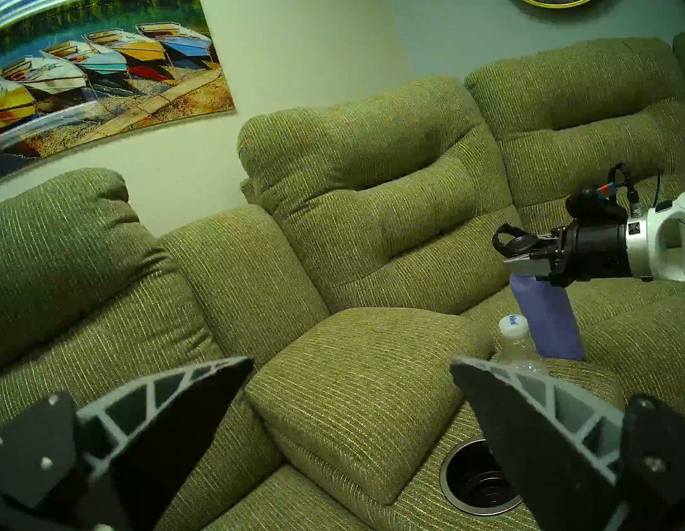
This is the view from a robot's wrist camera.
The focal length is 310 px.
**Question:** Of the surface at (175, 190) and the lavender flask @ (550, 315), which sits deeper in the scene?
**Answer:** The surface at (175, 190) is further away.

